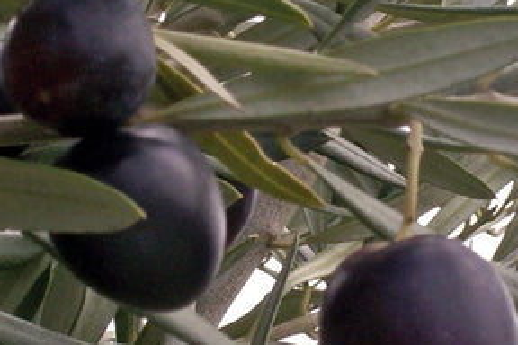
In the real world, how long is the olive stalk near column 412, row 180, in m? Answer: 0.013
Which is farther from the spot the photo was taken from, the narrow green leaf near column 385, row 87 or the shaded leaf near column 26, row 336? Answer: shaded leaf
